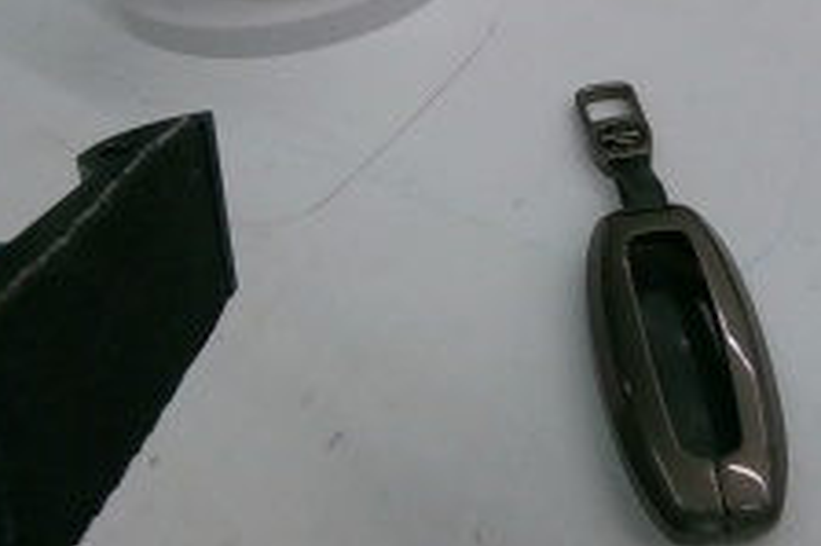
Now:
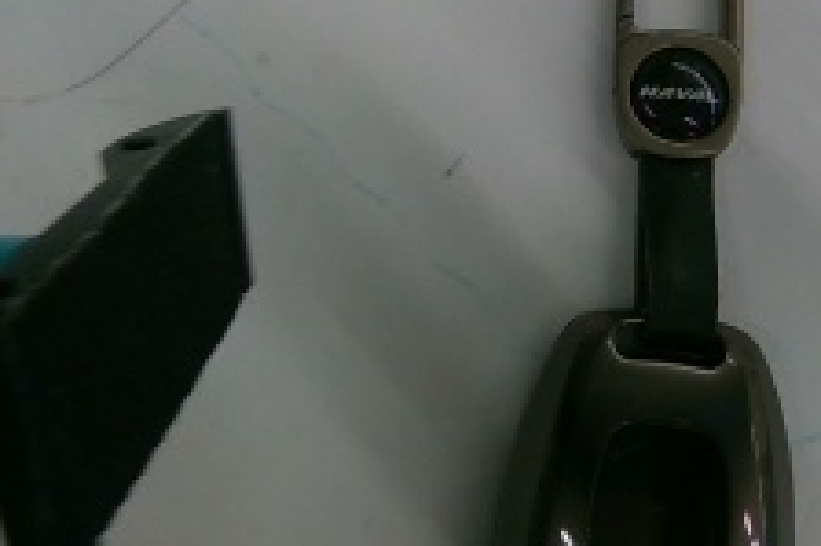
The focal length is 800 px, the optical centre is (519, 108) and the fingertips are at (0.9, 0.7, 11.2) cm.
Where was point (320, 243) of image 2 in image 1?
[455, 246]
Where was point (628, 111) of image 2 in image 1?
[599, 147]
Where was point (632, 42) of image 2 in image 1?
[593, 126]
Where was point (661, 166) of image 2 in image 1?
[622, 163]
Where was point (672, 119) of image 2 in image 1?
[622, 142]
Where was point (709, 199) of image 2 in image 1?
[650, 170]
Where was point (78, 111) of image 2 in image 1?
[313, 221]
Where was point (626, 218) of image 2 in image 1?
[614, 200]
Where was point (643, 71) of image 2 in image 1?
[602, 132]
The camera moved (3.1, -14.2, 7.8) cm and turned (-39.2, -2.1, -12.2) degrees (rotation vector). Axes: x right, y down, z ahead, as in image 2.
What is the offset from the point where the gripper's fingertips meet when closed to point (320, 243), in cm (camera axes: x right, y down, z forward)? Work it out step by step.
Same point in image 1: (455, 246)
Lens distortion: small
Without the rotation = (455, 246) rotated by (39.2, 2.1, 12.2) degrees = (513, -355)
Shift in y = -355 - 243 = -598 px
Pixels from centre = -355 - 108 = -463 px
Depth = (focal length · move down - pixels from centre · move ahead) / shift = (800 · (-14.2) - (-463) · 7.8) / (-598) = (-11360 - (-3611.4)) / (-598) = -7748.6 / (-598) = 13.0 cm
Right of the camera = (x - centre x) · depth / focal length = (320 - 519) · 13.0 / 800 = -3.2 cm
Down from the camera = (y - centre y) · depth / focal length = (243 - 108) · 13.0 / 800 = 2.2 cm
Offset = (right, down, depth) - fingertips = (-3.2, 2.2, 13.0) - (0.9, 0.7, 11.2) = (-4.1, 1.5, 1.8) cm
Would the fingertips close on that exact spot? no
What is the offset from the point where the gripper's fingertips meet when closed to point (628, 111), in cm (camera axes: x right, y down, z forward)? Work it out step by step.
Same point in image 1: (599, 147)
Lens distortion: small
Without the rotation = (599, 147) rotated by (39.2, 2.1, 12.2) degrees = (709, -451)
Shift in y = -451 - 111 = -562 px
Pixels from centre = -451 - 108 = -559 px
Depth = (focal length · move down - pixels from centre · move ahead) / shift = (800 · (-14.2) - (-559) · 7.8) / (-562) = (-11360 - (-4360.2)) / (-562) = -6999.8 / (-562) = 12.5 cm
Right of the camera = (x - centre x) · depth / focal length = (628 - 519) · 12.5 / 800 = 1.7 cm
Down from the camera = (y - centre y) · depth / focal length = (111 - 108) · 12.5 / 800 = 0.0 cm
Offset = (right, down, depth) - fingertips = (1.7, 0.0, 12.5) - (0.9, 0.7, 11.2) = (0.8, -0.7, 1.3) cm
Would the fingertips close on that exact spot? maybe
